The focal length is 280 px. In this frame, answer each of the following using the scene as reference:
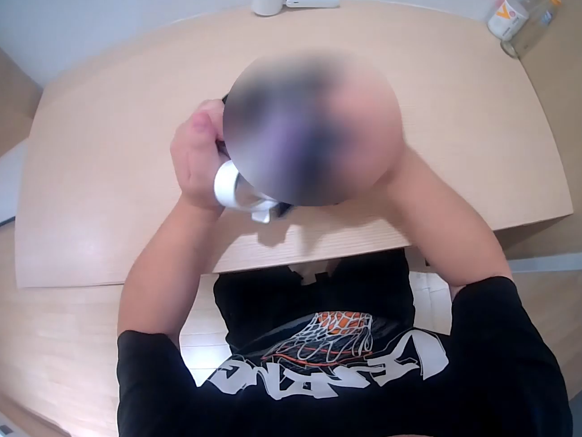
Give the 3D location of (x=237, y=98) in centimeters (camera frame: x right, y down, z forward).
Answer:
(-4.3, -9.0, 19.4)

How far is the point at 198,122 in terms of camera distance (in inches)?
7.57

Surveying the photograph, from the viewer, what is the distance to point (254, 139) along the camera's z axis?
197 millimetres

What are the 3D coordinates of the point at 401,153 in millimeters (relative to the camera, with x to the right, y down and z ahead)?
(97, -59, 228)

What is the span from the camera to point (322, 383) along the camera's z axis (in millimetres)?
257

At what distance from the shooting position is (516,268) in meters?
0.475

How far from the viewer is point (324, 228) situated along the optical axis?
0.349 m

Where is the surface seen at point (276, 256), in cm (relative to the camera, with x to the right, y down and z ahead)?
(-1.9, 4.7, 34.2)

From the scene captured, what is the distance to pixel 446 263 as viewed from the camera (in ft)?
0.937

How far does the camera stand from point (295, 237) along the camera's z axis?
34.7cm

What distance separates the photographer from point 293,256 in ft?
1.123

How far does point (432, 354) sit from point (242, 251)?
0.254 meters

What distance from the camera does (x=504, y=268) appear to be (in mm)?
268
